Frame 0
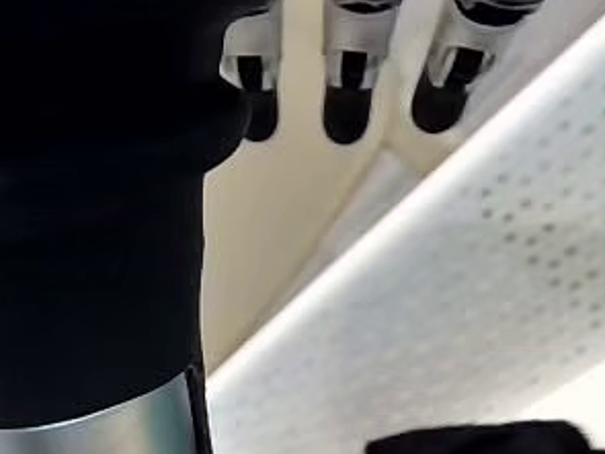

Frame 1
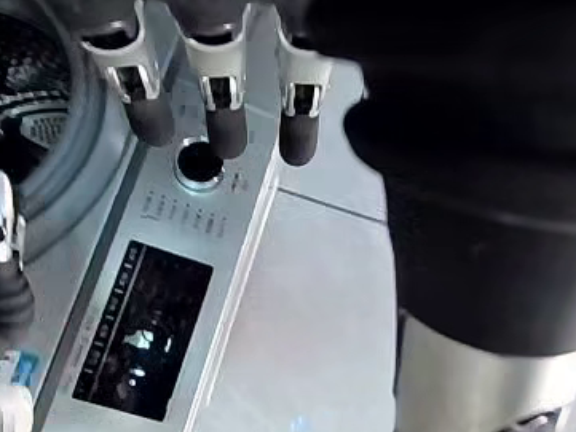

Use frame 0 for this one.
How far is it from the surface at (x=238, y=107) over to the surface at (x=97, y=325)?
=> The surface at (x=97, y=325) lies at a distance from the surface at (x=238, y=107) of about 2.6 cm.
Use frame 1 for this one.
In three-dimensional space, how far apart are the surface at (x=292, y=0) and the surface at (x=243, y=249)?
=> Straight-line distance, the surface at (x=292, y=0) to the surface at (x=243, y=249): 42.9 cm.
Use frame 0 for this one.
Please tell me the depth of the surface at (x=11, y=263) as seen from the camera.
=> The camera sees the surface at (x=11, y=263) at a depth of 5.3 cm.
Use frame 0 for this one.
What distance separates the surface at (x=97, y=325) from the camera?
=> The camera sees the surface at (x=97, y=325) at a depth of 5.9 cm.
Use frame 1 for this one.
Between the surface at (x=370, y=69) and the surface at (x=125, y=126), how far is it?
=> The surface at (x=125, y=126) and the surface at (x=370, y=69) sit about 47.5 cm from each other.
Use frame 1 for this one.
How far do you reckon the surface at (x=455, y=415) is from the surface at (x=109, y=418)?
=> The distance of the surface at (x=455, y=415) from the surface at (x=109, y=418) is about 40.1 cm.
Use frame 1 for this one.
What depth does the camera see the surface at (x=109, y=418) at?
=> The camera is separated from the surface at (x=109, y=418) by 41.2 cm.
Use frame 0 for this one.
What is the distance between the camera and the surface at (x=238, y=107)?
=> The camera sees the surface at (x=238, y=107) at a depth of 6.3 cm.
